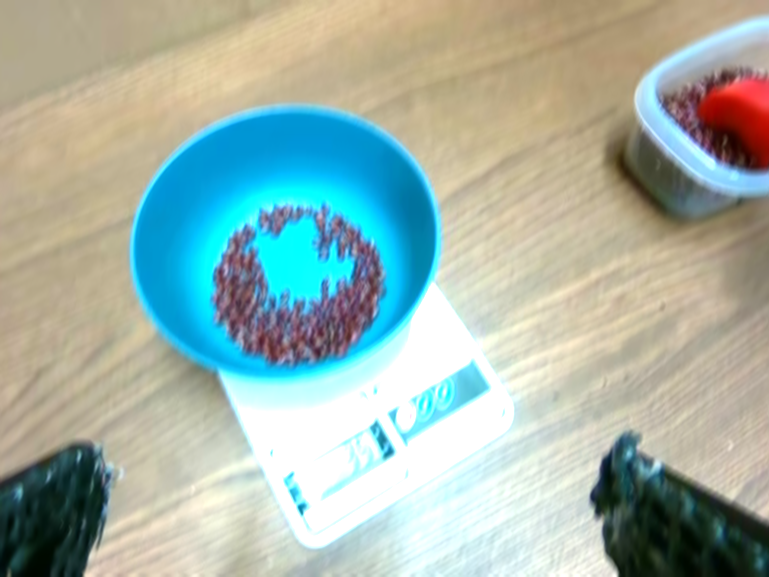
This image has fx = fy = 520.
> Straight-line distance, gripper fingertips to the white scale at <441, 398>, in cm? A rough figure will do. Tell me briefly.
About 24 cm straight-line.
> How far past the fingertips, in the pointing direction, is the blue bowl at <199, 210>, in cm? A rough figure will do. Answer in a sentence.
The blue bowl at <199, 210> is 25 cm ahead.
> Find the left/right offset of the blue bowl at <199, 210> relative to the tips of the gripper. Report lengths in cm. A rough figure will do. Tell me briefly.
Should be 10 cm left.
